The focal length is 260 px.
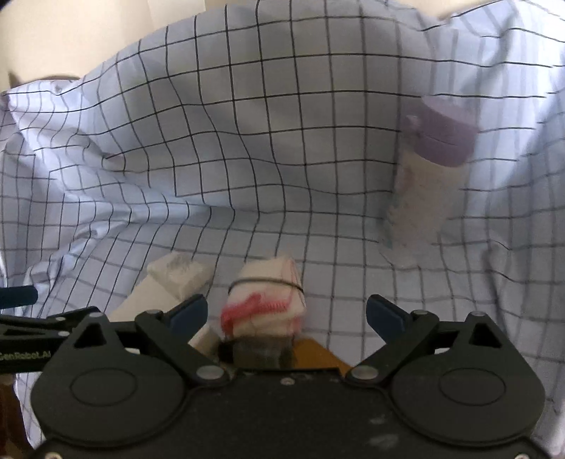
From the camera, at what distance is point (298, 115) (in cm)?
23.7

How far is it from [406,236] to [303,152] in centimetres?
13.0

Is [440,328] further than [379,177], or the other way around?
[379,177]

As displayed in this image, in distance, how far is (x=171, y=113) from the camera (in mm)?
239

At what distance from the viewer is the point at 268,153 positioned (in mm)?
264

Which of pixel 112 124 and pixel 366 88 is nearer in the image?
pixel 366 88

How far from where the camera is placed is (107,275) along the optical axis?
278mm

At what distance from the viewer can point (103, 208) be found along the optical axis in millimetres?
320

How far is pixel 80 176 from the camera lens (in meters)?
0.271

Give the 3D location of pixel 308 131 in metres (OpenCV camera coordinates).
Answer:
(0.019, -0.098, 0.246)

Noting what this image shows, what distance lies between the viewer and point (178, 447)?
0.032m

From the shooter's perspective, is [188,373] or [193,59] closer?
[188,373]

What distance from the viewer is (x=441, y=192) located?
181 millimetres

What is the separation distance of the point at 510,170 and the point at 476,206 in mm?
62

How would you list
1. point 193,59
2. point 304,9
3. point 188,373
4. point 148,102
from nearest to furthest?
point 188,373 < point 304,9 < point 193,59 < point 148,102

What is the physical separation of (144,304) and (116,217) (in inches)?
7.98

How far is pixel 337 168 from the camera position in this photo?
0.878 feet

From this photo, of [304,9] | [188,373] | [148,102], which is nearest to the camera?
[188,373]

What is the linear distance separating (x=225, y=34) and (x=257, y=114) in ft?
0.293

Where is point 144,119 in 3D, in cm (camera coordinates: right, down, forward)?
(-16.0, -12.5, 24.1)

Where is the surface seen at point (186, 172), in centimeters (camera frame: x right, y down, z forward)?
(-12.0, -7.1, 29.0)

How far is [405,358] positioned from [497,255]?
0.259 m

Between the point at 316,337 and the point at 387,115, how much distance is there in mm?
218
